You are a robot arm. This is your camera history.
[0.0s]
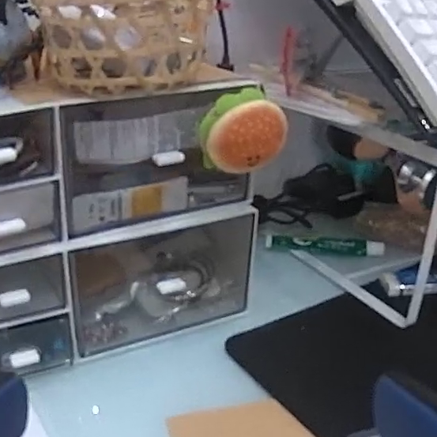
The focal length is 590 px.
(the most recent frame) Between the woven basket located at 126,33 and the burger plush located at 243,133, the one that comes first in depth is the woven basket.
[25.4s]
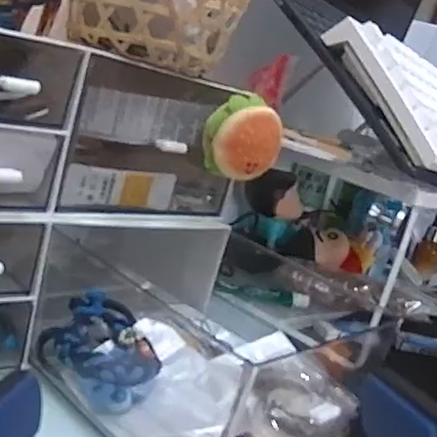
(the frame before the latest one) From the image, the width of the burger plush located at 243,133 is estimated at 5.7 cm.
